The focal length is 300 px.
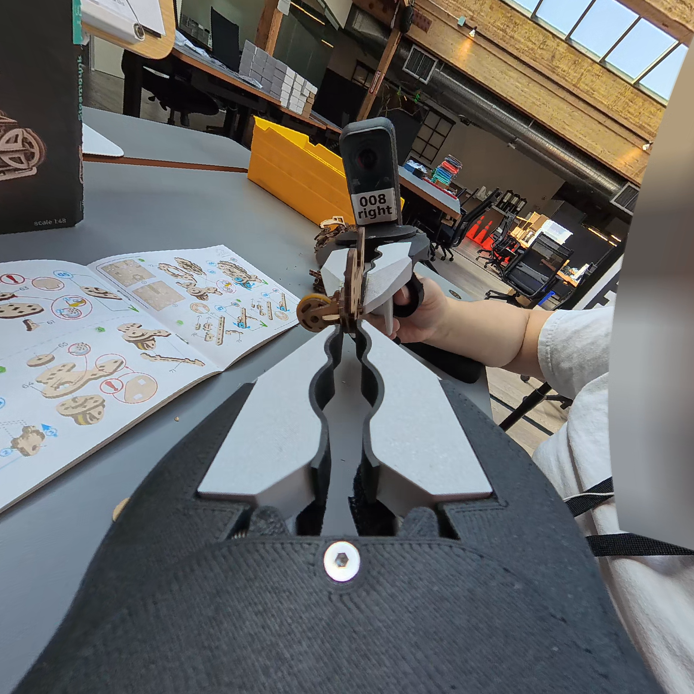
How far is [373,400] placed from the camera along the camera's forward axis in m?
0.107

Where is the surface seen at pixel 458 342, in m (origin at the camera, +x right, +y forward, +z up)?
(0.147, 0.391, 0.007)

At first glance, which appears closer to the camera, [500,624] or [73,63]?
[500,624]

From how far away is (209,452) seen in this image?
0.242 ft

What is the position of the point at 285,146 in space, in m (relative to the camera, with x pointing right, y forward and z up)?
(-0.108, 0.547, 0.359)

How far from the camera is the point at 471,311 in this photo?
0.389m

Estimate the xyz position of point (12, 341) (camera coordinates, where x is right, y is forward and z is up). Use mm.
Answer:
(-183, 169, 3)

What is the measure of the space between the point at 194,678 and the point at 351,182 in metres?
0.295

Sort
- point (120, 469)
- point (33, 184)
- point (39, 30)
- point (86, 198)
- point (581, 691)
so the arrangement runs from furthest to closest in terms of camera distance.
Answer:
point (86, 198), point (33, 184), point (39, 30), point (120, 469), point (581, 691)

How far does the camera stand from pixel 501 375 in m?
2.404

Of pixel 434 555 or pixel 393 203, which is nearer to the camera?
pixel 434 555

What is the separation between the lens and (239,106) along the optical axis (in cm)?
258.9

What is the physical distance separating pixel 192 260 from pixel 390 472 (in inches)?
12.70

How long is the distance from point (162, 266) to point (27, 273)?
9.3 cm

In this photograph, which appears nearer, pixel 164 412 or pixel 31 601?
pixel 31 601

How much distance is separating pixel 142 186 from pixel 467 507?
490 mm

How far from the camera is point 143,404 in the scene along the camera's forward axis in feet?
0.575

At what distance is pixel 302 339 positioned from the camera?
0.307m

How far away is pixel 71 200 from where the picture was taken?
0.844 ft

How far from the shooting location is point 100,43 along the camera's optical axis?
11.013 ft

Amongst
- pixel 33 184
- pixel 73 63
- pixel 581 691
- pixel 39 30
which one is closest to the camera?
pixel 581 691

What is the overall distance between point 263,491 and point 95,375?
168mm

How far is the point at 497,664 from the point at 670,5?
194.91 inches
